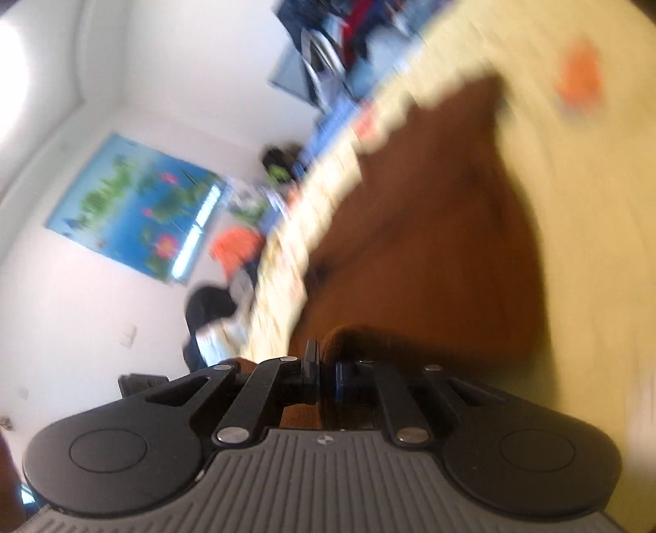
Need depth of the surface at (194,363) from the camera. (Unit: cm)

125.5 cm

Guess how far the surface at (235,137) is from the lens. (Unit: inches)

117.8 in

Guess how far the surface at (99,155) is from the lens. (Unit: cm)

227.4 cm

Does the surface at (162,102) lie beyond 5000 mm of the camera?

Nope

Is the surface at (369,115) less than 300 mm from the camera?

Nope

